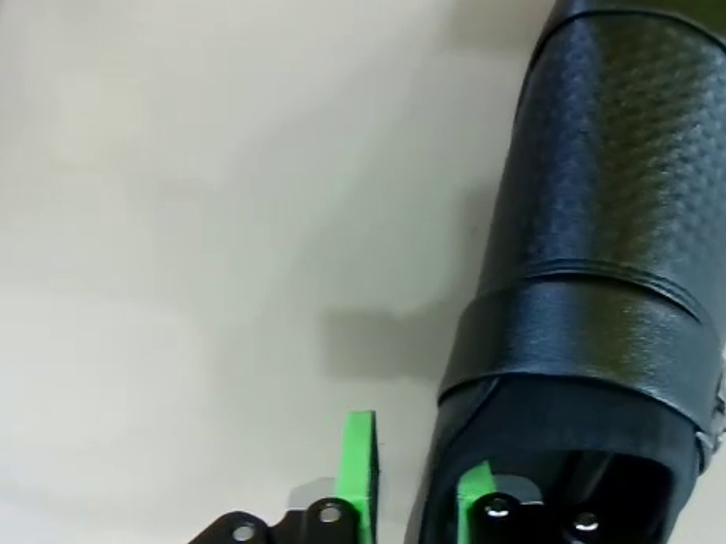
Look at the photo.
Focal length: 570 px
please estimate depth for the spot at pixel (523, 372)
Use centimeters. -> Roughly 11.2cm from the viewpoint.
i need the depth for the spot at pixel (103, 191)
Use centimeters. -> About 20.6cm from the camera.
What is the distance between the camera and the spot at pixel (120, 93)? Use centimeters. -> The camera is 19.4cm from the spot at pixel (120, 93).
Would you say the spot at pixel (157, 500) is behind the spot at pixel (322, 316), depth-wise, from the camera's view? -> yes
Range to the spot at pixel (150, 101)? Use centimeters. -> 19.4cm.
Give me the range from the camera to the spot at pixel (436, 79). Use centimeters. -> The camera is 18.0cm from the spot at pixel (436, 79).
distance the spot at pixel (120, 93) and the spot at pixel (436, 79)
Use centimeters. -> approx 11.5cm
